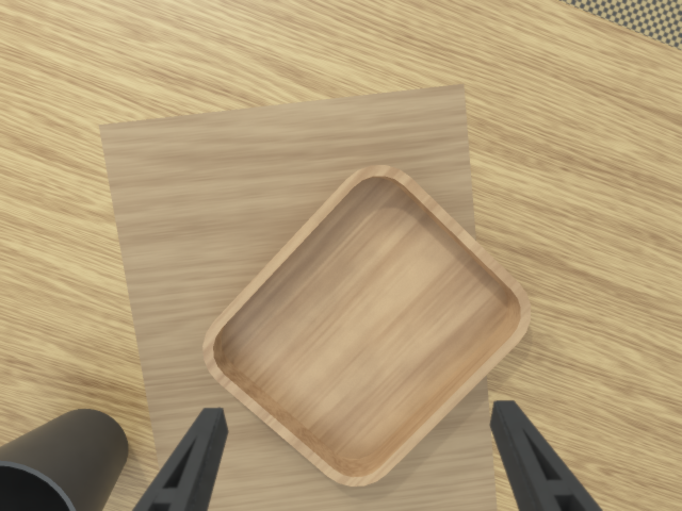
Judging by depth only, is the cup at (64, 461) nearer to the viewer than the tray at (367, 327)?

yes

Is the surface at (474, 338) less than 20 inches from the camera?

yes

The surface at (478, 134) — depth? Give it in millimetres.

around 329 millimetres

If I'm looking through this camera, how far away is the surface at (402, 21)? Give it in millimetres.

around 319 millimetres

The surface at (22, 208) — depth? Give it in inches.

around 12.9 inches

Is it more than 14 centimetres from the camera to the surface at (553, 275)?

yes

